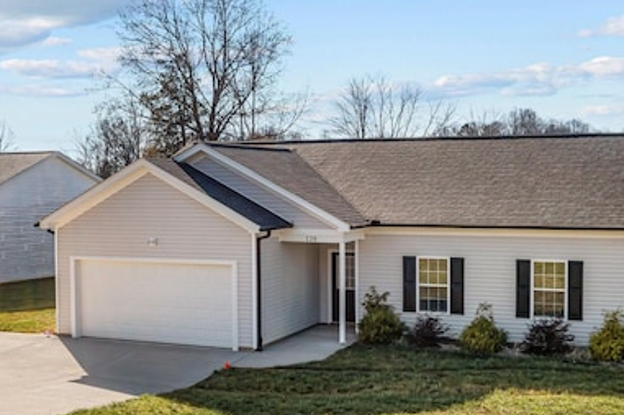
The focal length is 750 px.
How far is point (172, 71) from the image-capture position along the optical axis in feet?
140

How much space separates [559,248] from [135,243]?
32.8 feet

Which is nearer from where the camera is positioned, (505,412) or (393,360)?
(505,412)

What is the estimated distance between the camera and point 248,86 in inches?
1761

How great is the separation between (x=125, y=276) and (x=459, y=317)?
8201 millimetres

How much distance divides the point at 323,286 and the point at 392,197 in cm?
309

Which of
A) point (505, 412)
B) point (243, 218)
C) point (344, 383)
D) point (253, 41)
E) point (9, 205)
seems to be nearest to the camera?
point (505, 412)

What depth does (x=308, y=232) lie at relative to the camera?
17774 millimetres

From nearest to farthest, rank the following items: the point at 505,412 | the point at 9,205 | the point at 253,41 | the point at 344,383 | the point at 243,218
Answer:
the point at 505,412 → the point at 344,383 → the point at 243,218 → the point at 9,205 → the point at 253,41

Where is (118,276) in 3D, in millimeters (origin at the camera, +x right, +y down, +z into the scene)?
(-4717, 1692, 18787)

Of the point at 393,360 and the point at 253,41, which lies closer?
the point at 393,360

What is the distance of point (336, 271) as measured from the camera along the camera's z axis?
1996 cm

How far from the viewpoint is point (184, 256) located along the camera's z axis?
17805 mm

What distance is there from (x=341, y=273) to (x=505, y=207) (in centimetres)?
424

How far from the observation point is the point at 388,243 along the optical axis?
60.4 feet

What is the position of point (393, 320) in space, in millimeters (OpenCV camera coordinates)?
(1956, 2692, 17632)

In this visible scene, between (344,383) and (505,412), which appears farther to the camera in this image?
(344,383)

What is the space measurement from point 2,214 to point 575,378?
24461 mm

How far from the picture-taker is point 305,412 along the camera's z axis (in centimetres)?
1213

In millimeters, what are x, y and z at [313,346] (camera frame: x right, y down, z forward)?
(50, 3238, 17372)

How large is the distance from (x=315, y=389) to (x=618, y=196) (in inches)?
337

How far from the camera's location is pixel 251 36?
146 ft

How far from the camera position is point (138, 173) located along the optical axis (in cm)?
1807
